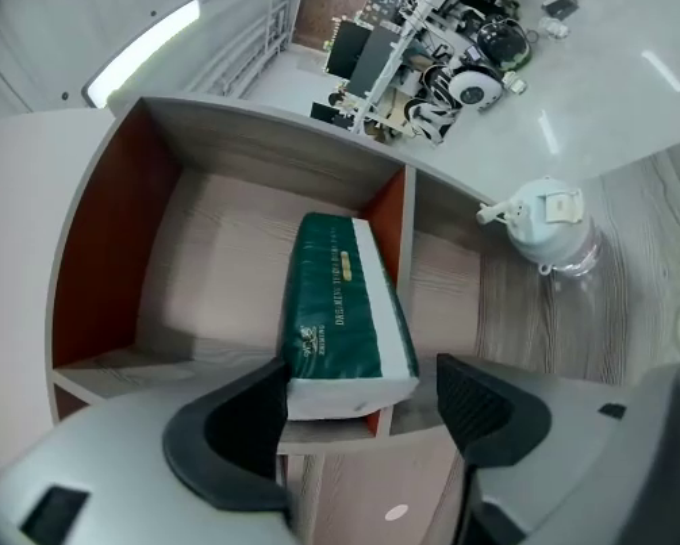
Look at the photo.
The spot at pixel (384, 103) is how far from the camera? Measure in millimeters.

1925

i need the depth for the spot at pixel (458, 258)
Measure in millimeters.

340

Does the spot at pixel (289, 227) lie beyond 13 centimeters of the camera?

Yes.

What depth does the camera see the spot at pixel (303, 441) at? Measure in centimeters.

12.2

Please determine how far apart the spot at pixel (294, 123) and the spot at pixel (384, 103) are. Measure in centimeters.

262.7

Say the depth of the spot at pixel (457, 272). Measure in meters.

0.338

